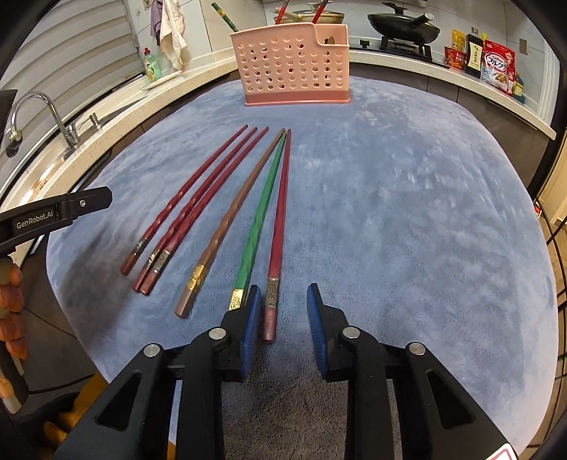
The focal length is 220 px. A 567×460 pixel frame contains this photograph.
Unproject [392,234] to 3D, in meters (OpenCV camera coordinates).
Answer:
(0.079, -0.002, 0.149)

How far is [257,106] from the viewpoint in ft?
1.09

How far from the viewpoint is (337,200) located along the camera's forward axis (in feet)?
0.58

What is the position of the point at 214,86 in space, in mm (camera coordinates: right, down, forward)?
(-232, -498, 568)

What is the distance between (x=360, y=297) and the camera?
126 millimetres

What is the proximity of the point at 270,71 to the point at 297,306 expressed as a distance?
0.35 metres

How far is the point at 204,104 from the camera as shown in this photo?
39.8 centimetres

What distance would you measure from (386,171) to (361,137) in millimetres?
71

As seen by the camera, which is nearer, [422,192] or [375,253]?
[375,253]

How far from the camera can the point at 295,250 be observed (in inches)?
5.99

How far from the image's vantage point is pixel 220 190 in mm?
200

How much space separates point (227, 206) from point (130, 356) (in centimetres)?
14.8

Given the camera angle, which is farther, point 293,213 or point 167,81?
point 167,81

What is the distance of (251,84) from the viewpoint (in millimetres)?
306

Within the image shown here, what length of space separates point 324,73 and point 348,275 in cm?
31.5

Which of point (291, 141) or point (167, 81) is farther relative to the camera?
point (167, 81)

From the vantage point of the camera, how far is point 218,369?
63 mm
